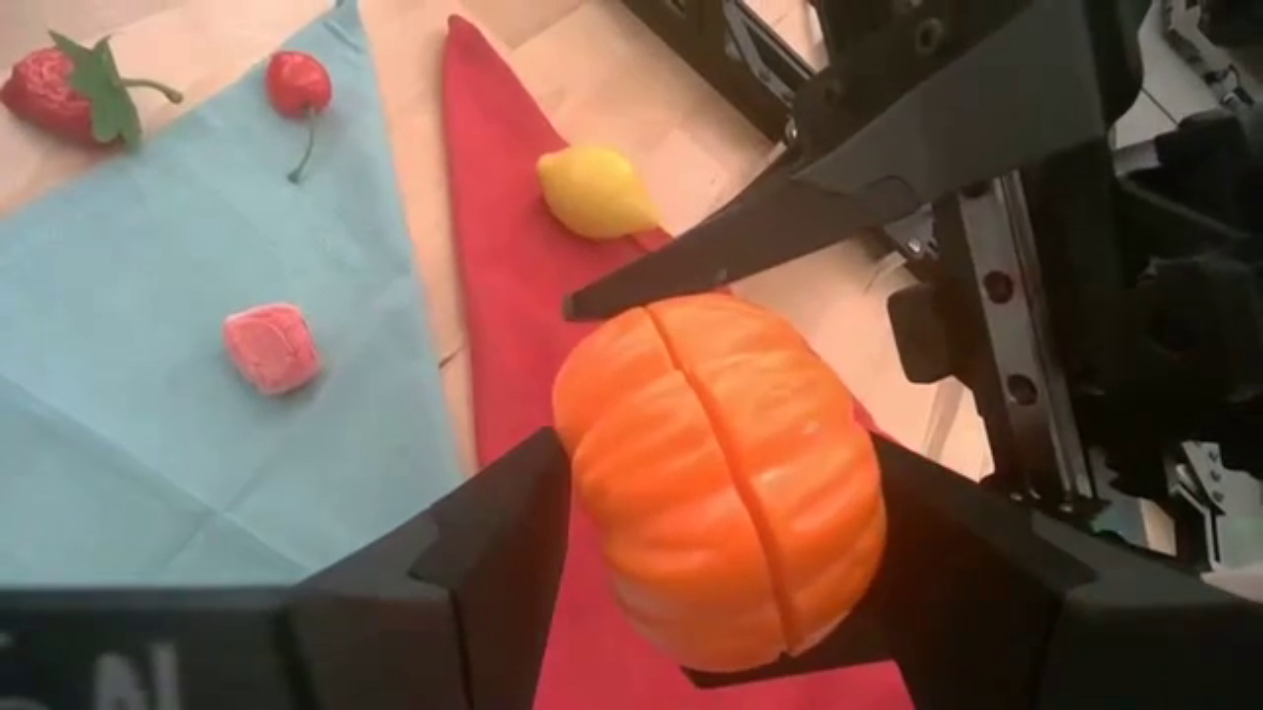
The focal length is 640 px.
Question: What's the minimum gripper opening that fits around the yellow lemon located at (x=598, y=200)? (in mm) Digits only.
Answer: 45

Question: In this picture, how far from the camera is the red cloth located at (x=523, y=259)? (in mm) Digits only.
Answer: 296

